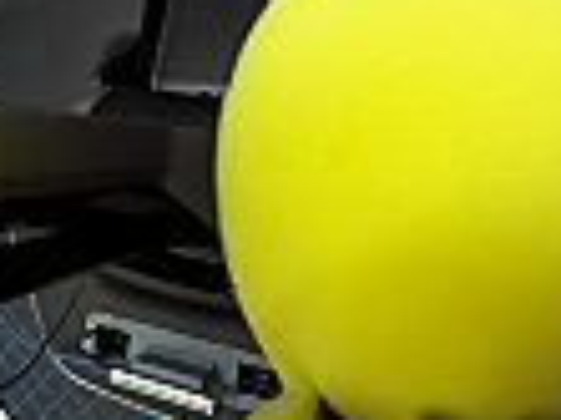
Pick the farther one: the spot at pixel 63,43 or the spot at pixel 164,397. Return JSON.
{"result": "spot at pixel 63,43"}

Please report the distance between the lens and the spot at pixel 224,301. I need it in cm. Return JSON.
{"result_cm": 38.9}

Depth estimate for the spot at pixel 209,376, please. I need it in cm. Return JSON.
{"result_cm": 40.4}

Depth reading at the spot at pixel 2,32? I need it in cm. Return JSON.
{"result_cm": 48.6}

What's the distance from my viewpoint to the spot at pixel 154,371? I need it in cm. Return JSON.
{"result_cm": 40.7}

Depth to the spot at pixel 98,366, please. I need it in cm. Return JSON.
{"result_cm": 43.2}

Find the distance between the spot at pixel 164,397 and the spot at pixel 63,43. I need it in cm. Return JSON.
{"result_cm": 36.6}

